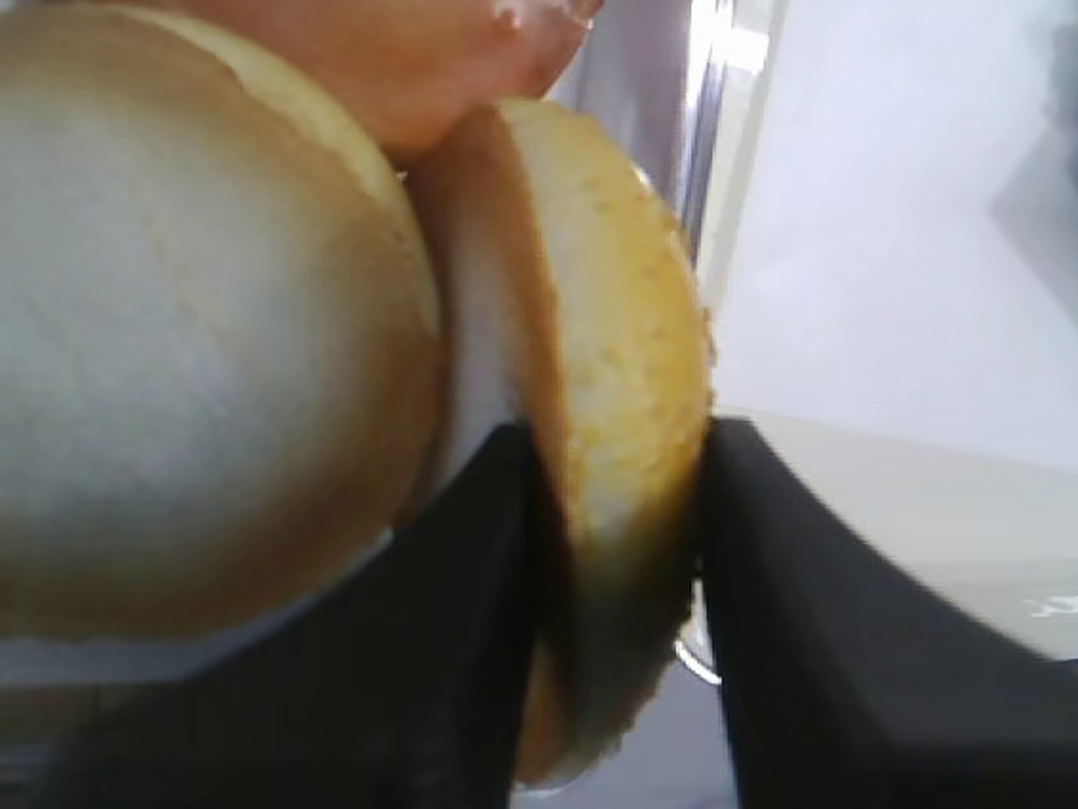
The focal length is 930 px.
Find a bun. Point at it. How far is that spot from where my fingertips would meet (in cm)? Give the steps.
Where the fingertips would meet: at (619, 523), depth ~ 12.1 cm
Bun: at (221, 351), depth ~ 12.7 cm
Forward = object depth - fingertip depth = 12.7 - 12.1 = 0.6 cm
Right of the fingertips ~ -5.4 cm
Down from the fingertips ~ -2.2 cm
Straight-line distance = sqrt(forward**2 + right**2 + down**2) = sqrt(0.6**2 + (-5.4)**2 + (-2.2)**2) = 5.9 cm
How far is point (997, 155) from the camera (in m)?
0.221
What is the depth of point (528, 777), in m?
0.122
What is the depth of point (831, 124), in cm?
20.6
